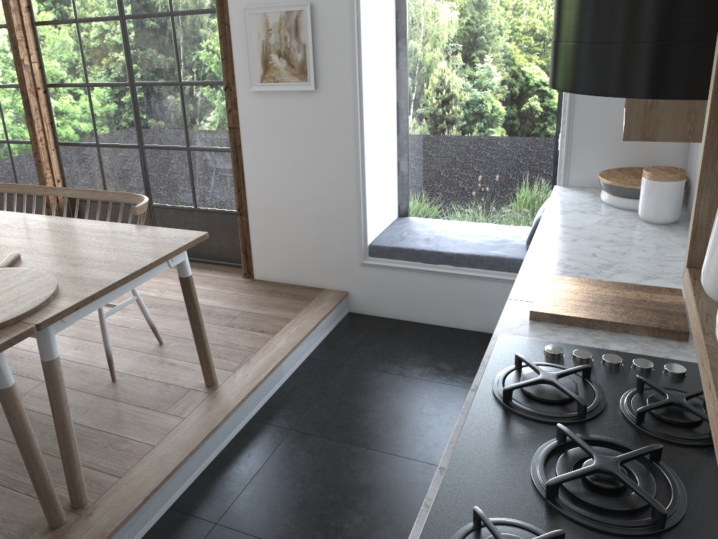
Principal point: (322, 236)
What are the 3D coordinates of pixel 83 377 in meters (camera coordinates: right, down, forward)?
(-1.19, 0.70, 3.08)

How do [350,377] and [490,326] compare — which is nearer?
[350,377]

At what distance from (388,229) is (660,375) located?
2.55m

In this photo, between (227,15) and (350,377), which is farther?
(227,15)

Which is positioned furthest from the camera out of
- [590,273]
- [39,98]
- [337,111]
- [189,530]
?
[39,98]

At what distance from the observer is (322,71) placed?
11.4 ft

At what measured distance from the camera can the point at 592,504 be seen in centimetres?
109

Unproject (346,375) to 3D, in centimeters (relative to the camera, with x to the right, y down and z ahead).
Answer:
(12, 72, 321)

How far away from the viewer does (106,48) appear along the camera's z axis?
4.25 metres

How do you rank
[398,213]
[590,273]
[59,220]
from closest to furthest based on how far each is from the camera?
1. [590,273]
2. [59,220]
3. [398,213]

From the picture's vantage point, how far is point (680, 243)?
7.51ft

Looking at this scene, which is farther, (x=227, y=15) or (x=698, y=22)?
(x=227, y=15)

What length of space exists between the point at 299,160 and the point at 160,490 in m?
2.04

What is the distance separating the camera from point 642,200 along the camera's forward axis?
2516 mm

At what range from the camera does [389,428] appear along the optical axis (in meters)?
2.78

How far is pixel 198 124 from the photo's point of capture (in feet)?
13.5

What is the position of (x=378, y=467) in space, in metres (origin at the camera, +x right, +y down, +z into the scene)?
(0.23, 0.95, 2.54)

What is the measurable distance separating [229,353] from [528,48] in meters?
2.39

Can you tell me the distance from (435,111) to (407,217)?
72cm

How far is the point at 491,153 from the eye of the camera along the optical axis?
3.83 m

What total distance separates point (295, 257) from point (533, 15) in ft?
6.53

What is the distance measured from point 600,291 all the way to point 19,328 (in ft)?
5.86

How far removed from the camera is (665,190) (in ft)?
7.99
